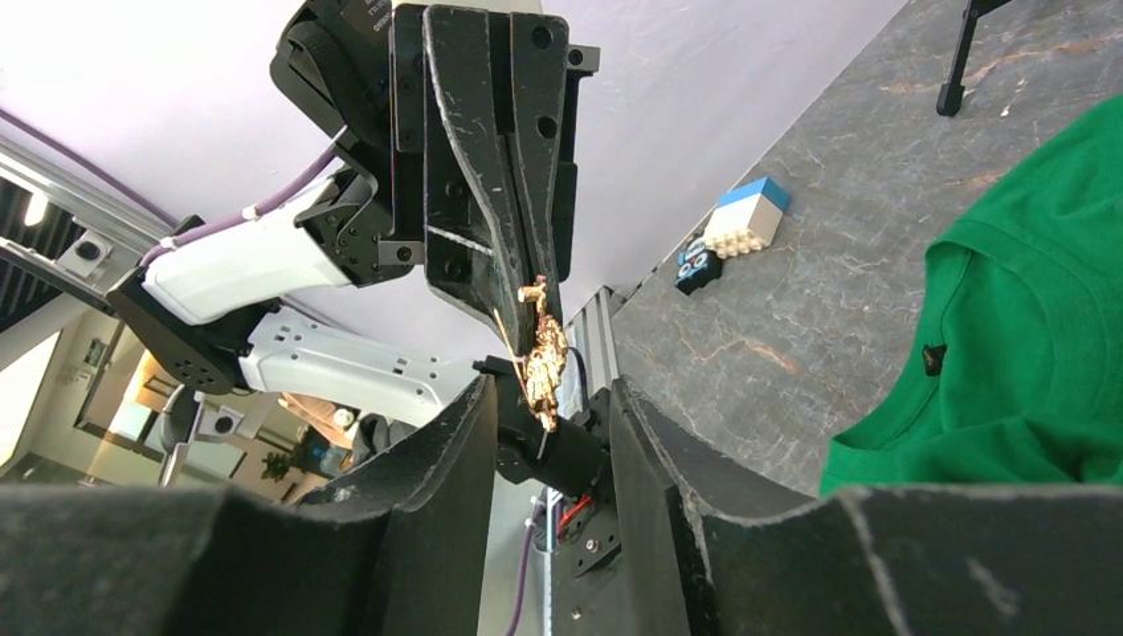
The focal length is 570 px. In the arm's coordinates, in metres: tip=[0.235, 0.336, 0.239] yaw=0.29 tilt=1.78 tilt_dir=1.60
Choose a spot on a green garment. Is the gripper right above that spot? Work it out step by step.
Green garment: at (1023, 318)
Going straight down, the gripper lands at: (552, 384)
Offset right in the picture ≈ 0.104 m
Offset up in the picture ≈ 0.121 m
Picture right, in the arm's axes = (cos(yaw), sin(yaw)) = (cos(0.29), sin(0.29)) = (0.958, 0.286)
Picture up, in the arm's axes = (-sin(yaw), cos(yaw)) = (-0.286, 0.958)
Move = offset right × picture right + offset up × picture up = 0.104 × (0.958, 0.286) + 0.121 × (-0.286, 0.958) = (0.065, 0.146) m
New position = tip + move = (0.235, 0.336) + (0.065, 0.146) = (0.300, 0.482) m
Distance to move = √(0.065² + 0.146²) = 0.160 m
Lined up (within 0.02 m)? 0.160 ≥ 0.02, so no
